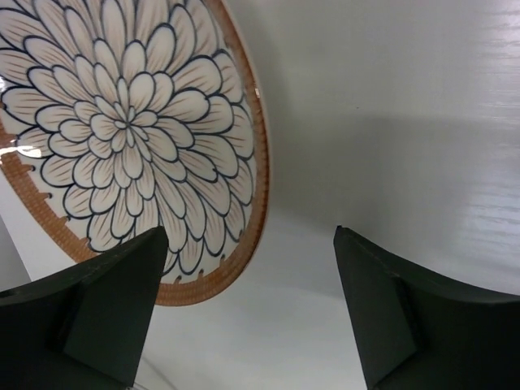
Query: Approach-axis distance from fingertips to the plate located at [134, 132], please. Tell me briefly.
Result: The gripper's remaining advance to be level with the plate located at [134, 132] is 2.4 inches.
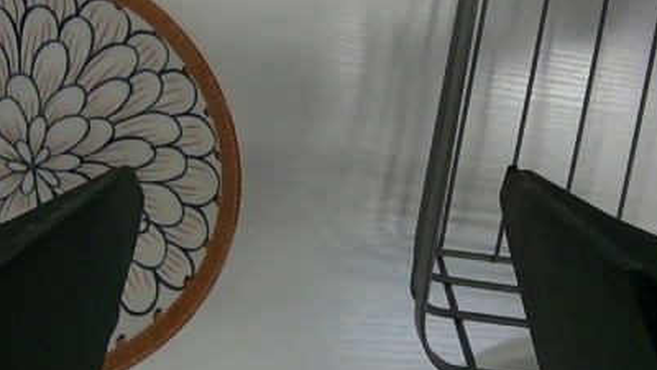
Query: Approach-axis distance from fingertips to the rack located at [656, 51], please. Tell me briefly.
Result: The gripper's remaining advance to be level with the rack located at [656, 51] is 6.2 inches.
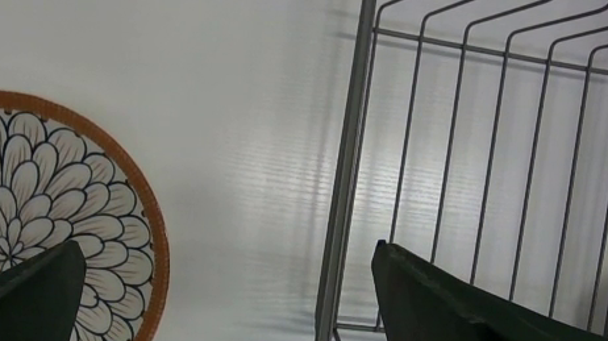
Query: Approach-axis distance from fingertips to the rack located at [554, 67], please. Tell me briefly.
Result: The gripper's remaining advance to be level with the rack located at [554, 67] is 8.5 inches.
